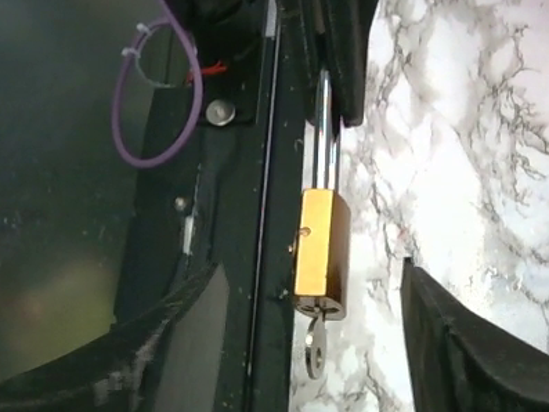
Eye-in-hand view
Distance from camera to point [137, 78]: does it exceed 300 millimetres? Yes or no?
yes

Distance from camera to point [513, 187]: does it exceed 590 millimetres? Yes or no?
no

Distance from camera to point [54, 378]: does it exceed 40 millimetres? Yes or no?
yes

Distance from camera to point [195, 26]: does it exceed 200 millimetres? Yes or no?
yes

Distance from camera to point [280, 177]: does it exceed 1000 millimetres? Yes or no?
no

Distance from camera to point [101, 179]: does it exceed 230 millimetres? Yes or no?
yes

